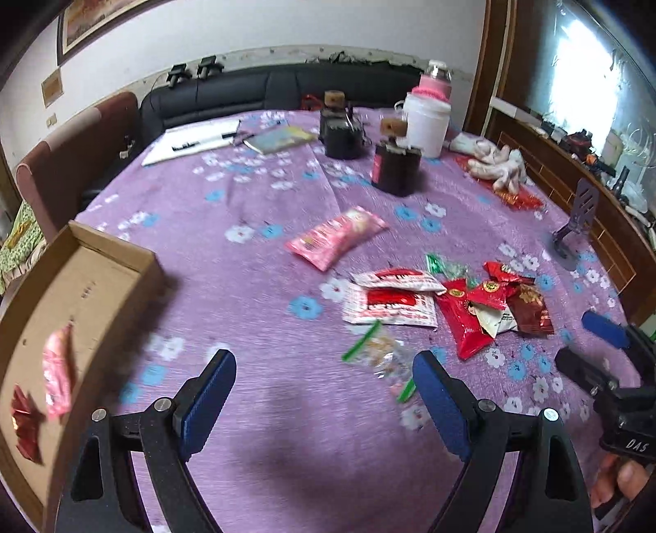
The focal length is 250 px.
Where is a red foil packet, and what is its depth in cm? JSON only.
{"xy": [468, 333], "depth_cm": 16.2}
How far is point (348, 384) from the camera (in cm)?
15.6
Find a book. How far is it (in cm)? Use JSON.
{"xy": [283, 137], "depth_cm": 38.6}
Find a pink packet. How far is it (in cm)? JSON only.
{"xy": [333, 238], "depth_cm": 21.5}
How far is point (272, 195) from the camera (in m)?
0.276
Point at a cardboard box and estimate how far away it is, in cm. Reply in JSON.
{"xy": [110, 278], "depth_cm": 19.0}
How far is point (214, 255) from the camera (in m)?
0.219
